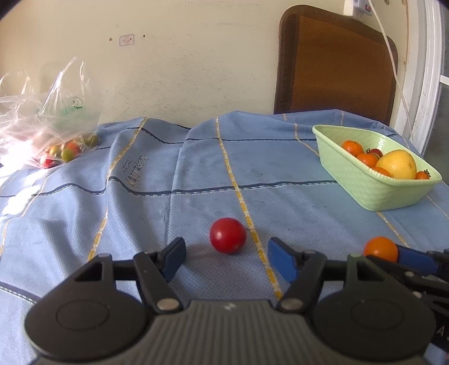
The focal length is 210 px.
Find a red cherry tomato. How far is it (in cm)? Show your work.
Pixel: (228, 233)
Endpoints: (209, 235), (246, 235)
Size in the image = 246 - 209 = 37 px
True size: about 2.7 cm
Depth = focal length * true size / size in the image = 210 * 2.7 / 37 = 15.3 cm
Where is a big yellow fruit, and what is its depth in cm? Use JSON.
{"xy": [398, 162], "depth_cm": 19.0}
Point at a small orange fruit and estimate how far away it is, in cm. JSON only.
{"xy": [353, 147], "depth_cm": 27.0}
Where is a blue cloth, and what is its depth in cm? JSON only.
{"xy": [156, 181], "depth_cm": 23.8}
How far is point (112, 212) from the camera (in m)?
0.172
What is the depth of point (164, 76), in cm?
36.7
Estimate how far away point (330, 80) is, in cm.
38.2
